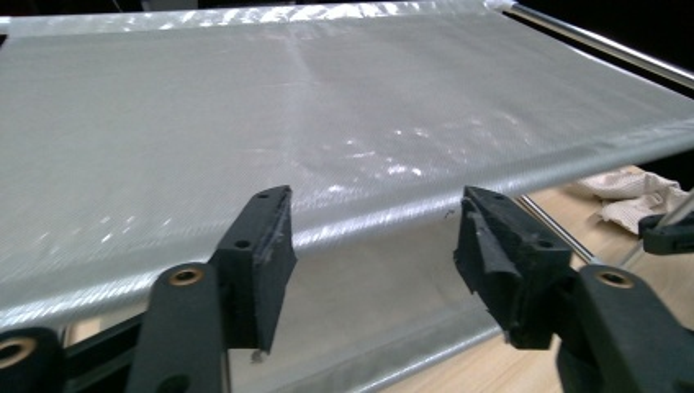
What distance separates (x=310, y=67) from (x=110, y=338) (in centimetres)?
30.4

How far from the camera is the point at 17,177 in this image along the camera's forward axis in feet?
0.67

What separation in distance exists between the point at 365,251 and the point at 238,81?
0.20m

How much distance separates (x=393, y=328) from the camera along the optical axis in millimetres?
303

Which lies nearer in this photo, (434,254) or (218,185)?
(218,185)

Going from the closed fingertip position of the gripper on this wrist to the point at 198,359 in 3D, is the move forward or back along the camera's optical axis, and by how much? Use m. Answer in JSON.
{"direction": "back", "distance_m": 0.059}

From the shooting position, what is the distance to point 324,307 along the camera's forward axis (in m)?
0.31

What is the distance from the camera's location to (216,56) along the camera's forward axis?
1.134 ft

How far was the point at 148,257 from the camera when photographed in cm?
15.9

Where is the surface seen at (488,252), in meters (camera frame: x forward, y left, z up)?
(0.086, -0.034, -0.014)

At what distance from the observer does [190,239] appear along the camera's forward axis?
171 millimetres

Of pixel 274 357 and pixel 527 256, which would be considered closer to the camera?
pixel 527 256

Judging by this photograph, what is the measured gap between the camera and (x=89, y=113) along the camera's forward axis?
259 millimetres

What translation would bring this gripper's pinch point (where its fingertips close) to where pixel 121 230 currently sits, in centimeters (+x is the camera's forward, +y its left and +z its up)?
(6.5, 12.3, -1.5)

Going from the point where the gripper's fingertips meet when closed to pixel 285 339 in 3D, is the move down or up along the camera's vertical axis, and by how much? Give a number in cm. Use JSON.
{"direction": "down", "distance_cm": 11.4}

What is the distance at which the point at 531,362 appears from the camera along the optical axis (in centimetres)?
29.0

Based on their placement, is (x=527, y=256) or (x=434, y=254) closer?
(x=527, y=256)

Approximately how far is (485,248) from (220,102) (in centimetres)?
24.9

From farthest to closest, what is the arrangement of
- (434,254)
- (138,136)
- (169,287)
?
(434,254) → (138,136) → (169,287)

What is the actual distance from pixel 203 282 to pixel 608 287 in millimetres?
78

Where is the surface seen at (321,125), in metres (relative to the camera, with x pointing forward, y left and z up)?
(0.258, 0.019, 0.052)

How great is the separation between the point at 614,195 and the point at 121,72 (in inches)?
21.47

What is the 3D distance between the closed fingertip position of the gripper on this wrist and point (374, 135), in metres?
0.14

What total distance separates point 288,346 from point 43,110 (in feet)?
0.84

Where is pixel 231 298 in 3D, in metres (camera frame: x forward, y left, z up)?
(0.076, 0.025, -0.022)

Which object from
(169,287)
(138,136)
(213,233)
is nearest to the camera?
(169,287)

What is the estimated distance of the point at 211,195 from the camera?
19.8cm
